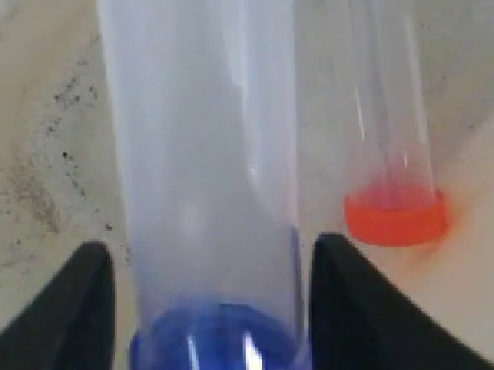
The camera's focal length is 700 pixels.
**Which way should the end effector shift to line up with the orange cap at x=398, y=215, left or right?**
right

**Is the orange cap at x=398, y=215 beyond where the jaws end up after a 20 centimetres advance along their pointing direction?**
no

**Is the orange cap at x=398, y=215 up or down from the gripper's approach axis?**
down

